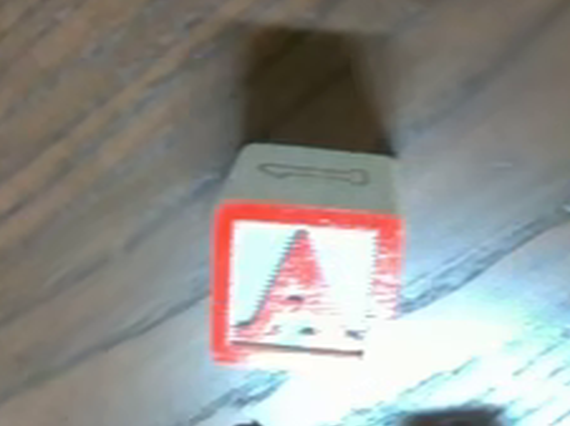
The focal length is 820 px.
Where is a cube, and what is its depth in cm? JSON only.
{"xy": [308, 218], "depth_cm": 12.7}
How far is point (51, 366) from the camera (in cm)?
17.3
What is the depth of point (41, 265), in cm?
16.5
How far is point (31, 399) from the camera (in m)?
0.176
